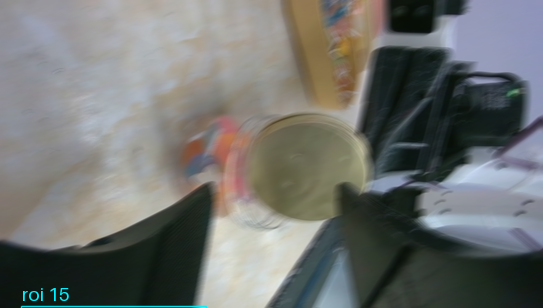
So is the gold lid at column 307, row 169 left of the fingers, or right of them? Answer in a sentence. I'd say right.
